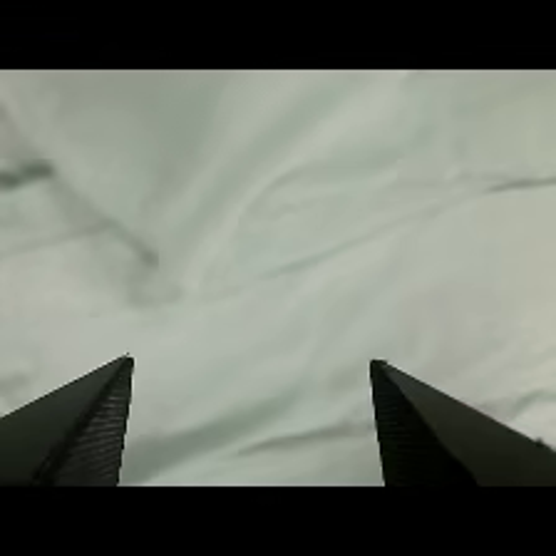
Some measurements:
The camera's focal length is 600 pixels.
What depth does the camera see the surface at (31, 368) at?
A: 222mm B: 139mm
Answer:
A
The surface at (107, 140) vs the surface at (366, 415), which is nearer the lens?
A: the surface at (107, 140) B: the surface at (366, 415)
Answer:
A
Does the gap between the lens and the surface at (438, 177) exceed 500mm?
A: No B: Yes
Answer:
A
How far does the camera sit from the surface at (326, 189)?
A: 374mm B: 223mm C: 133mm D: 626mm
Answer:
B
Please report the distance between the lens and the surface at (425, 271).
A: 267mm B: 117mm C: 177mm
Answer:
A
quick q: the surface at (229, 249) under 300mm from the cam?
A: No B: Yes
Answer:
B
